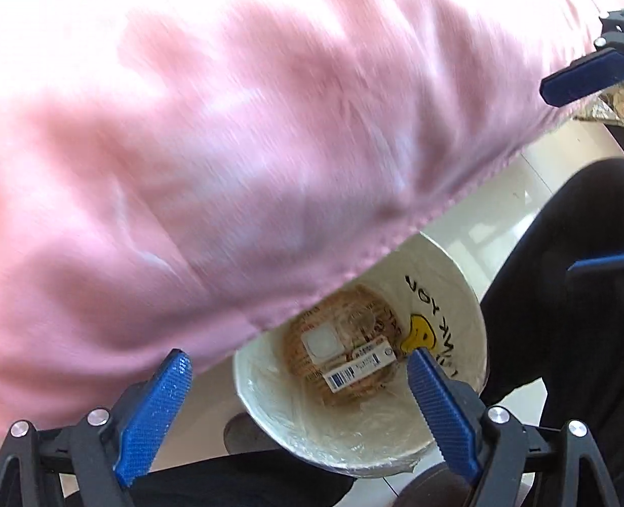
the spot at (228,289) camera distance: 10 centimetres
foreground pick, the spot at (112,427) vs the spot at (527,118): The spot at (112,427)
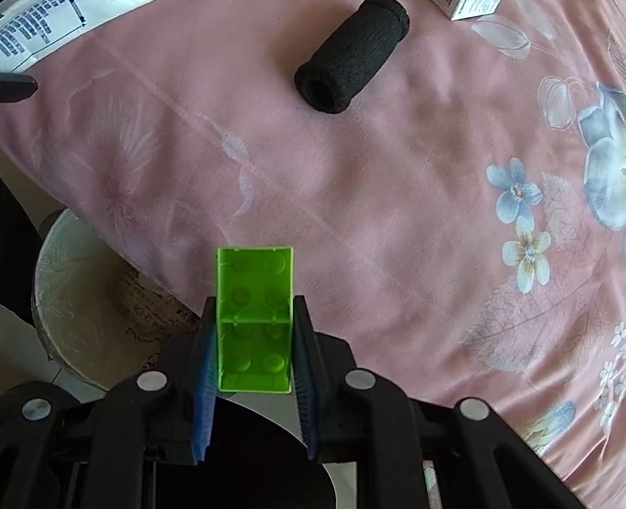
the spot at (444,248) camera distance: 20 centimetres
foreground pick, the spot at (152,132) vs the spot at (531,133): The spot at (152,132)
